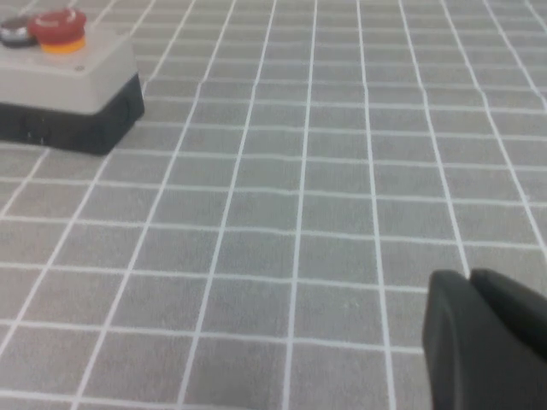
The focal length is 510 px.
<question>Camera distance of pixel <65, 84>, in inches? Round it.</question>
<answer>14</answer>
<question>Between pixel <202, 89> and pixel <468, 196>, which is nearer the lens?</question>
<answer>pixel <468, 196></answer>
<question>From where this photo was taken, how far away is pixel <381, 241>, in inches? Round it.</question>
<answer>12</answer>
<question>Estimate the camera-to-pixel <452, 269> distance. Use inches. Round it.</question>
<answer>12</answer>
